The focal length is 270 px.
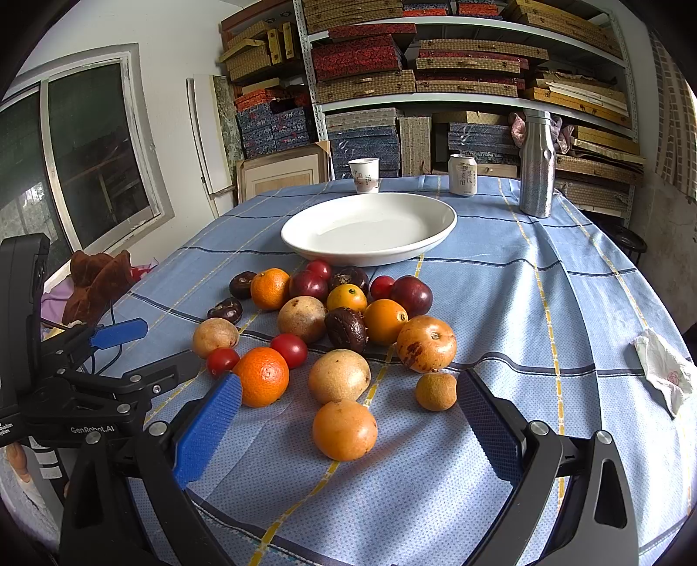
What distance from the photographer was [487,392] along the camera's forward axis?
0.086 metres

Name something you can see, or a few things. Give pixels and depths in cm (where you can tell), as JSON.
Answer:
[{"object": "crumpled tissue", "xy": [664, 367]}, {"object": "orange fruit", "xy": [344, 429], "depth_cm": 13.6}]

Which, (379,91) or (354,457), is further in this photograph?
(379,91)

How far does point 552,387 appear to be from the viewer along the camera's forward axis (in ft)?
0.505

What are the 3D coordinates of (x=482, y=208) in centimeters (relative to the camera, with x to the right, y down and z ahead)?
(25.6, -17.2, 45.9)

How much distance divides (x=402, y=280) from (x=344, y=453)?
15.8 centimetres

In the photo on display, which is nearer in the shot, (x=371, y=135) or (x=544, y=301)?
(x=544, y=301)

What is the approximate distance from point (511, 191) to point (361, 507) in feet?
2.232

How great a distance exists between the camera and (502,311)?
22.4 cm

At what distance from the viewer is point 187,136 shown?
1141 millimetres

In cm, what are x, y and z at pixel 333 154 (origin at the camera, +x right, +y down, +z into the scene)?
(-9.9, -82.1, 139.6)

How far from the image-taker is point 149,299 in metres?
0.354

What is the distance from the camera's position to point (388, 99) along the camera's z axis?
43.16 inches

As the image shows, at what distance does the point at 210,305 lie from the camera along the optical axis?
317 mm

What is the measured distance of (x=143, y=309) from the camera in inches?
13.16

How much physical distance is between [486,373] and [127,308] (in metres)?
0.513

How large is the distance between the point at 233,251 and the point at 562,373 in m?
0.503

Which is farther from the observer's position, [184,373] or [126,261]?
[126,261]
